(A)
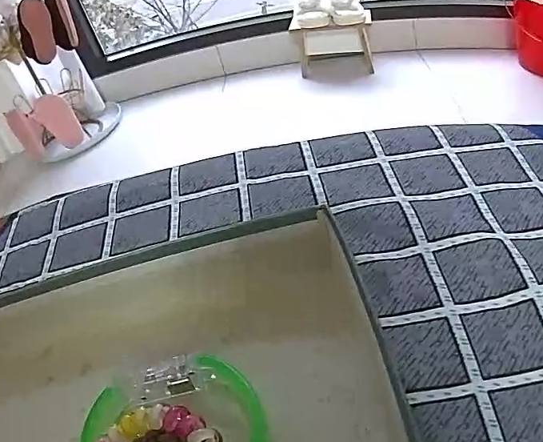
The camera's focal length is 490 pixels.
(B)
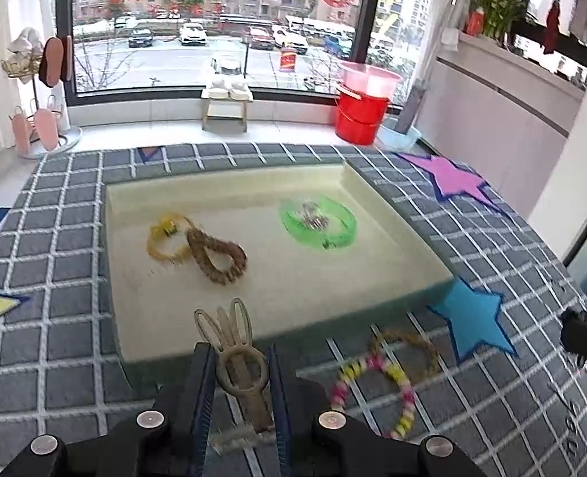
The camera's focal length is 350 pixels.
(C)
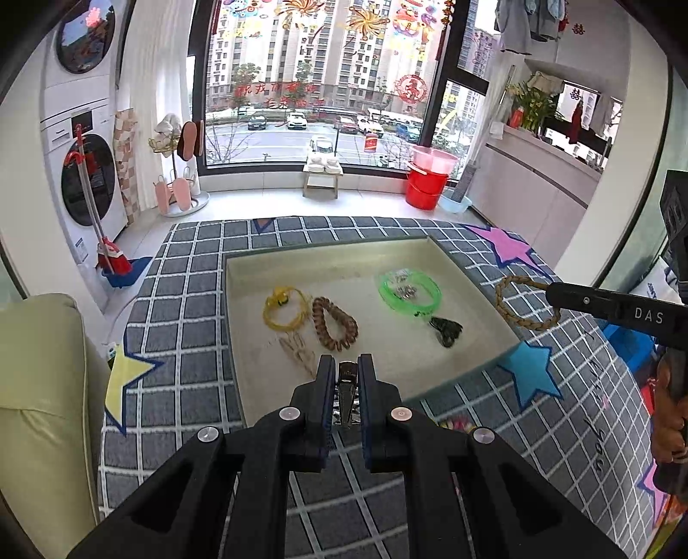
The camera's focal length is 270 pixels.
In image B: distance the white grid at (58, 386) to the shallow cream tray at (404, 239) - 1.1ft
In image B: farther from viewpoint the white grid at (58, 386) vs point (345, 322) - point (345, 322)
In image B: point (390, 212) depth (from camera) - 1.2ft
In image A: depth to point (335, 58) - 5.8ft
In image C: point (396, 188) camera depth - 6.7ft
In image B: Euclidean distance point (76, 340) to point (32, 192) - 0.7ft
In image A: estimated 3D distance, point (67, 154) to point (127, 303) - 5.2ft
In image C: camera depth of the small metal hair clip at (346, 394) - 0.4ft
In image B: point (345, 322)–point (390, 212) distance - 0.6ft
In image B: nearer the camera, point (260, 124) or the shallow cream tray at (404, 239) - the shallow cream tray at (404, 239)
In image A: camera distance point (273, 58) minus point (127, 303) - 5.3ft
